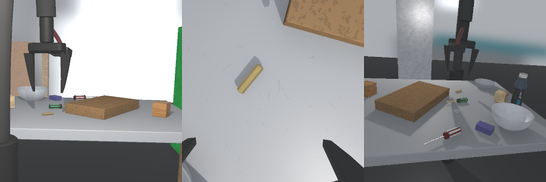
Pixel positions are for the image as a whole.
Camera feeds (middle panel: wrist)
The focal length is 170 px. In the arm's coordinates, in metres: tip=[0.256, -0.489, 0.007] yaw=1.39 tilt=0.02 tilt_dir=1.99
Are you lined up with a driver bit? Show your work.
Driver bit: at (249, 78)
Spot straight below the gripper: (263, 103)
Gap right in the image: about -0.013 m
Gap up in the image: about 0.031 m
Image right, in the arm's axes = (cos(yaw), sin(yaw)) = (cos(1.39), sin(1.39)) = (0.180, 0.984)
Image up, in the arm's axes = (-sin(yaw), cos(yaw)) = (-0.984, 0.180)
Move = gap right * image right + gap up * image up = -0.013 * (0.180, 0.984) + 0.031 * (-0.984, 0.180) = (-0.033, -0.007) m
Target = tip + move = (0.256, -0.489) + (-0.033, -0.007) = (0.223, -0.496) m
Distance to move = sqrt((-0.033)^2 + (-0.007)^2) = 0.034 m
Lined up (within 0.02 m)? 0.034 >= 0.02, so no
